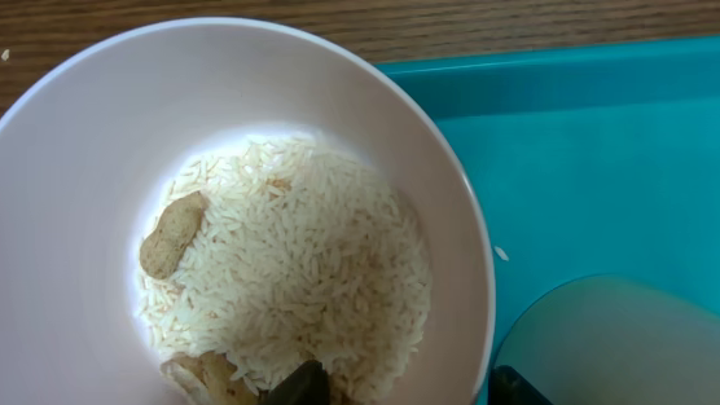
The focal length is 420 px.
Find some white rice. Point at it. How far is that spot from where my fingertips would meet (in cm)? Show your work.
Where the fingertips would meet: at (405, 383), depth ~ 9.5 cm
White rice: at (297, 286), depth ~ 12.3 cm
Forward = object depth - fingertip depth = 12.3 - 9.5 = 2.8 cm
Right of the fingertips ~ -3.2 cm
Down from the fingertips ~ -1.8 cm
Total distance = sqrt(forward**2 + right**2 + down**2) = sqrt(2.8**2 + (-3.2)**2 + (-1.8)**2) = 4.6 cm
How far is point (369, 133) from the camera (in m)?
0.111
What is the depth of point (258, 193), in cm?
12.6
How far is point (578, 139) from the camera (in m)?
0.134
